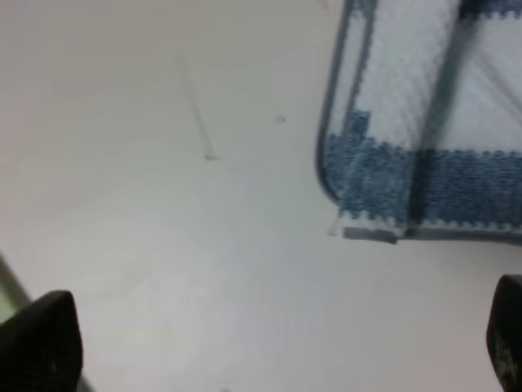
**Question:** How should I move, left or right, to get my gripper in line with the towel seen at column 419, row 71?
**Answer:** right

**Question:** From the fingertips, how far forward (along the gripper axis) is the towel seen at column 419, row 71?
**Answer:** approximately 0.173 m

